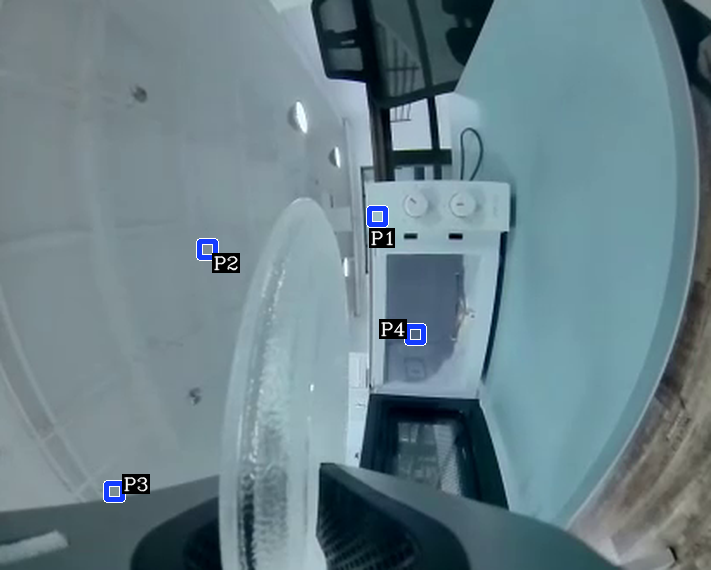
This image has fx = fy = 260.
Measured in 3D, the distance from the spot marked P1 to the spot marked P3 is 336cm.
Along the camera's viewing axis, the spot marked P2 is 325cm out.
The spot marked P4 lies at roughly 59cm from the camera.
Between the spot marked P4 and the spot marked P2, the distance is 346cm.
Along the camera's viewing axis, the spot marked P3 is 142cm out.
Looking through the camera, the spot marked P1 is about 48cm away.
